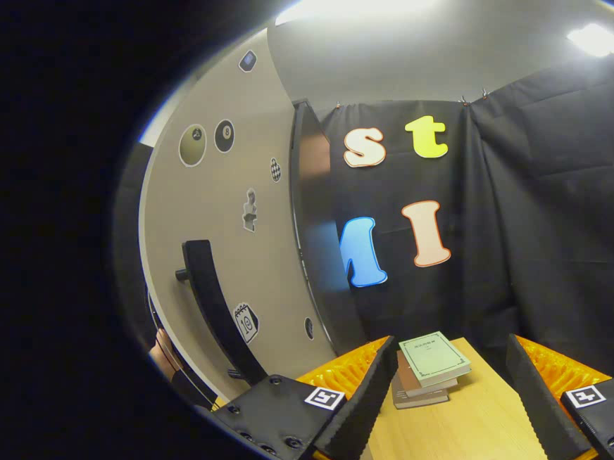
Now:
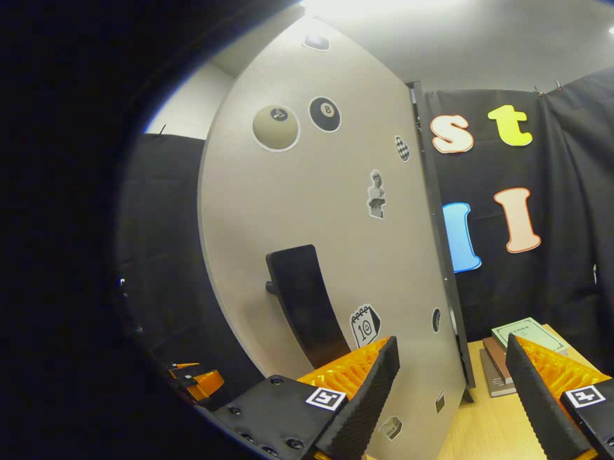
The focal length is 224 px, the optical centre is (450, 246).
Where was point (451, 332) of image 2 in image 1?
[326, 341]
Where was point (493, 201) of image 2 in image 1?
[401, 215]
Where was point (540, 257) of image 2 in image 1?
[452, 271]
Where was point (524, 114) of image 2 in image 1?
[443, 124]
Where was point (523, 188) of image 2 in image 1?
[432, 200]
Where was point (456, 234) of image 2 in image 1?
[361, 249]
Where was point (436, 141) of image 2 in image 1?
[347, 154]
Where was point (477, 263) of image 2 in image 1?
[383, 277]
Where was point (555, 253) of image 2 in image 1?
[470, 266]
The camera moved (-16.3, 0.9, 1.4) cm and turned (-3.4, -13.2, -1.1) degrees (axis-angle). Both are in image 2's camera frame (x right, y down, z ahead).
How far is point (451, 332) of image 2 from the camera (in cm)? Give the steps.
Same point in image 1: (326, 341)
Lens distortion: too large to triangulate
Estimated depth ≈ 41.0 cm
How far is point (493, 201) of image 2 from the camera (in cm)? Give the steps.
Same point in image 1: (401, 215)
Lens distortion: too large to triangulate
Estimated depth ≈ 83.9 cm
